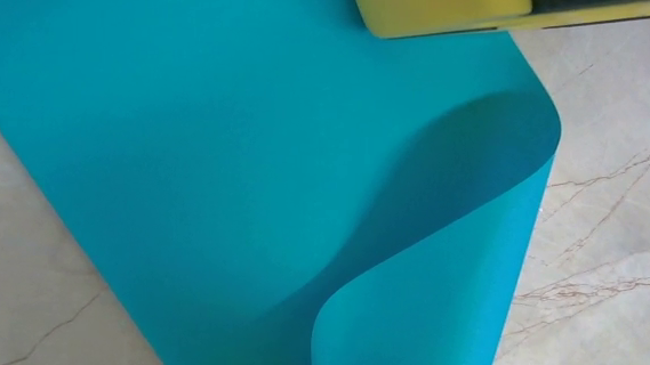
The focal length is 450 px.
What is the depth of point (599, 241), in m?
0.120
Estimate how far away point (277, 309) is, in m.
0.091
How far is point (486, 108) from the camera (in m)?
0.100
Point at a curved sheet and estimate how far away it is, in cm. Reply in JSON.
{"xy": [264, 169], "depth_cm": 8.6}
